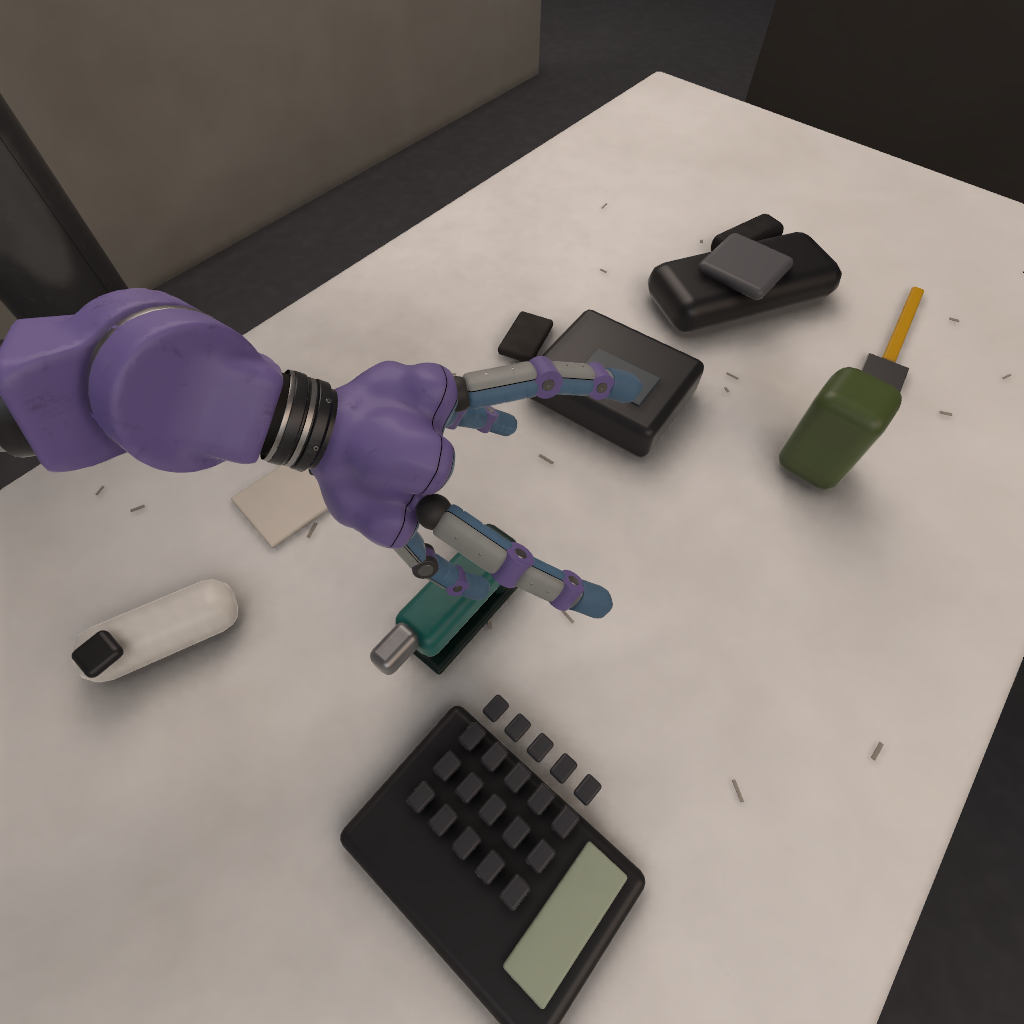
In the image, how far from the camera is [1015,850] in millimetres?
1151

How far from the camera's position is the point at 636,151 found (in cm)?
108.7

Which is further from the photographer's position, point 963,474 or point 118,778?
point 963,474

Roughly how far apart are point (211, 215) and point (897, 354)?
2124 millimetres

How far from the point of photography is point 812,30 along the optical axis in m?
1.708

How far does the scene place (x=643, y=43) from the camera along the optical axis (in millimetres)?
3006

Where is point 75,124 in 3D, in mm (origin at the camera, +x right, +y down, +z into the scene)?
(-1184, -1051, 1590)

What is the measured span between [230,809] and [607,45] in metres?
3.693

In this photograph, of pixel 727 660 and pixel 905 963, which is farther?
pixel 905 963

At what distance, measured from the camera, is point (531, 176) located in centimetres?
104.2

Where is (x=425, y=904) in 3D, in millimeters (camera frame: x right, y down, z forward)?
(-69, 312, 466)

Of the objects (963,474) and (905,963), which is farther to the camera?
(905,963)

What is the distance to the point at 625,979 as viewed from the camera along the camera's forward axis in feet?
1.507

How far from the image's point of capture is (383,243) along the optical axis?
7.000 ft

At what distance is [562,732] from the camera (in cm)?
55.5

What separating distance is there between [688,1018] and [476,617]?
36.2cm

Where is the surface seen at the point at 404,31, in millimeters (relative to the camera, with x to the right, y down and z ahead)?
(-398, -1780, 2172)

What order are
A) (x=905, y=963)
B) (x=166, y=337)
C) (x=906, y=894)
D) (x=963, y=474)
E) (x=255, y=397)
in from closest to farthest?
(x=166, y=337), (x=255, y=397), (x=906, y=894), (x=963, y=474), (x=905, y=963)

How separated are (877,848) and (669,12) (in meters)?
4.091

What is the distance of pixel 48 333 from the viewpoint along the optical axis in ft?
0.979

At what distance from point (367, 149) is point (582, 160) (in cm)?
165.3

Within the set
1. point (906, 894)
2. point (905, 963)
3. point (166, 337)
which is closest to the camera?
point (166, 337)

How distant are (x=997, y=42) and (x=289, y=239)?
2154mm
